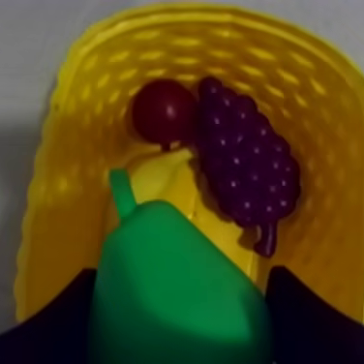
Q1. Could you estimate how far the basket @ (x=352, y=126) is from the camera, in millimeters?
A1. Roughly 215 mm

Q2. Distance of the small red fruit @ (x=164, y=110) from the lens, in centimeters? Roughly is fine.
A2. Roughly 27 cm

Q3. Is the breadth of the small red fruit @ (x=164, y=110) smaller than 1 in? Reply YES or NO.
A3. NO

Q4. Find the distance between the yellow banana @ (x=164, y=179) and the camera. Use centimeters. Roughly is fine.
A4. Roughly 28 cm

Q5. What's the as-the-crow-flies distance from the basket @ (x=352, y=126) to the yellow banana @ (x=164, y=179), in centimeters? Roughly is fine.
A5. Roughly 14 cm

